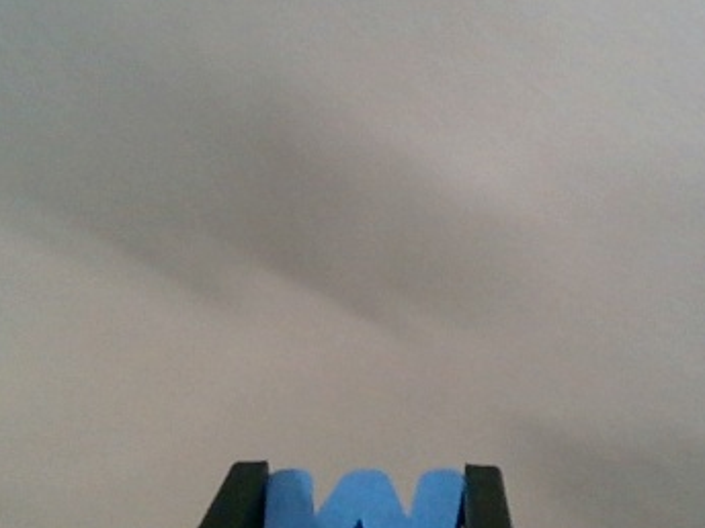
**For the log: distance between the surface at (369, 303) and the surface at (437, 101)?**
6.6 cm.

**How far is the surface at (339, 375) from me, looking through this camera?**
25.6 cm.

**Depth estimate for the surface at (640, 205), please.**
21.1 cm.

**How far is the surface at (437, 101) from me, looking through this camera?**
21.7 cm.

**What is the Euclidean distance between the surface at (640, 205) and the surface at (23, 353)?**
21.3 cm.

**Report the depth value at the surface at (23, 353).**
28.7 cm.

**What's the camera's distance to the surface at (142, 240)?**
25.8 cm.

